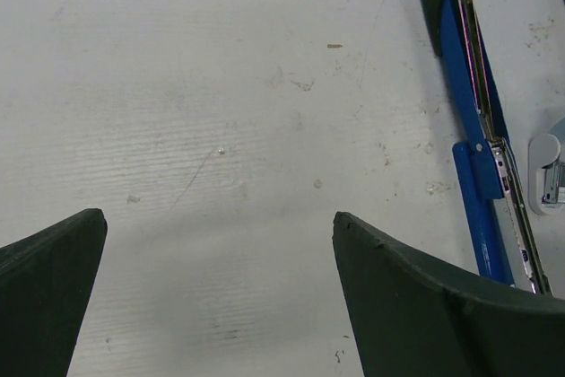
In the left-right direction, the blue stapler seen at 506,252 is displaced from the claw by 22 centimetres right.
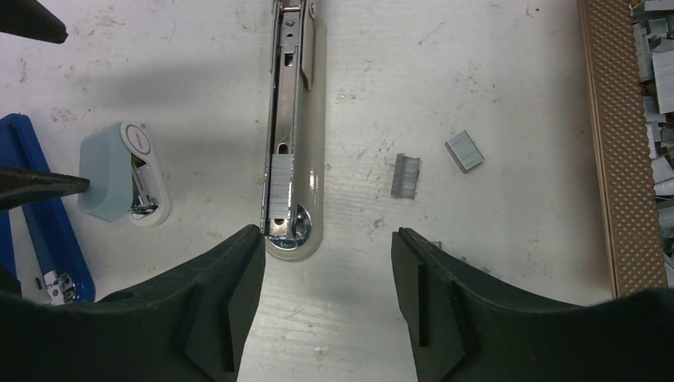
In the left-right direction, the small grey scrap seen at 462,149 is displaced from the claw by 8 centimetres right.
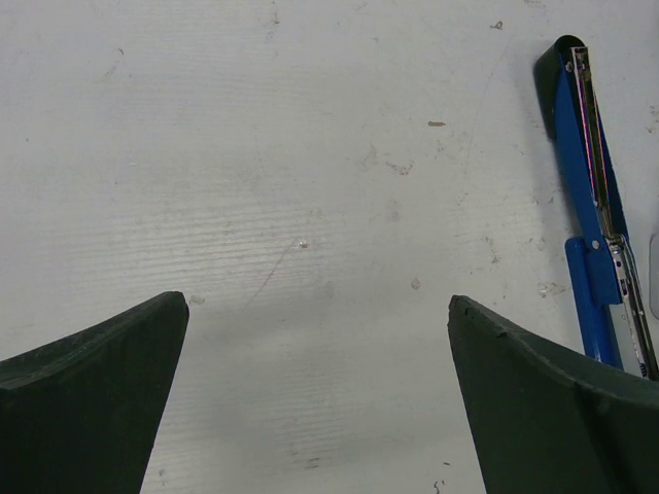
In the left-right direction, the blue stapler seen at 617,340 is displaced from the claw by 20 centimetres right.
